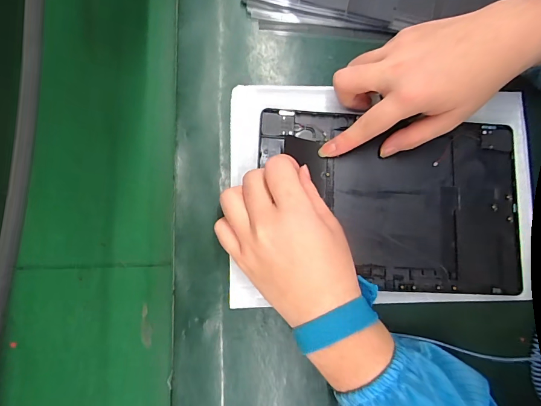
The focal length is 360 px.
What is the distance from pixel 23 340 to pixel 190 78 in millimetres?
261

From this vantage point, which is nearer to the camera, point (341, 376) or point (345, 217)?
point (341, 376)

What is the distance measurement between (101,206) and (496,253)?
35.0 centimetres

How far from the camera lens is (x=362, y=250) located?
30.8cm

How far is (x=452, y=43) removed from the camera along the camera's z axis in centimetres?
26.3

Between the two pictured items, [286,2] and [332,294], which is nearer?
[332,294]

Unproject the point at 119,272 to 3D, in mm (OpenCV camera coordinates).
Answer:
(-128, 59, 302)

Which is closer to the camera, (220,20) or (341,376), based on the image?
(341,376)

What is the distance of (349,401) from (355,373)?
0.082 ft

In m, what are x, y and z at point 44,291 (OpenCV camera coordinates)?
(-0.189, 0.074, 0.297)

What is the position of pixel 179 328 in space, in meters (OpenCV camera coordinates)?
(-0.074, 0.102, 0.288)

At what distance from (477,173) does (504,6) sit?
0.134 meters

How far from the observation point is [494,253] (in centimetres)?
31.8

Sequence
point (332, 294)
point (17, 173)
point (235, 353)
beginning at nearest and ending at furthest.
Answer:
point (17, 173)
point (332, 294)
point (235, 353)

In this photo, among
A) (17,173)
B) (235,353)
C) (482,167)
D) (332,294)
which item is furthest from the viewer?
(482,167)

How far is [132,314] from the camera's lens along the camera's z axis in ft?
0.978

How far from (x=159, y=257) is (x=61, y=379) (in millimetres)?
122

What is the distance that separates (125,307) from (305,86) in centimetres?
25.0

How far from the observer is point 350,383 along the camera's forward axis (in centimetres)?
24.6

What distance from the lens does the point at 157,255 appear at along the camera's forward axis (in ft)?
0.992

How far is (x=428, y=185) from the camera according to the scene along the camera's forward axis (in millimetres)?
321

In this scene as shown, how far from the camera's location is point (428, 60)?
266mm

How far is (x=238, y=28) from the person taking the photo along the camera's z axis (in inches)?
13.09
